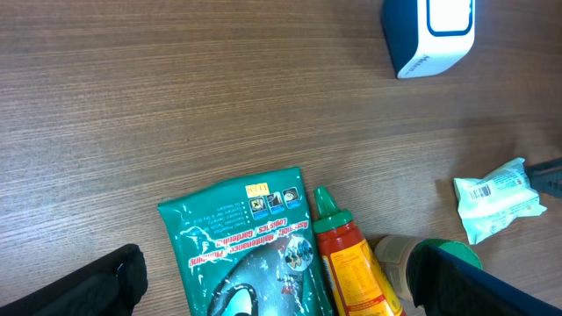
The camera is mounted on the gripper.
Operator: To slide the barcode away from the centre of the photo, which side of it should you push on, left or right?
Robot: left
Operator: If one arm comes in from the left edge of the photo and another from the right, which arm is nearer to the barcode, left or right?
Robot: right
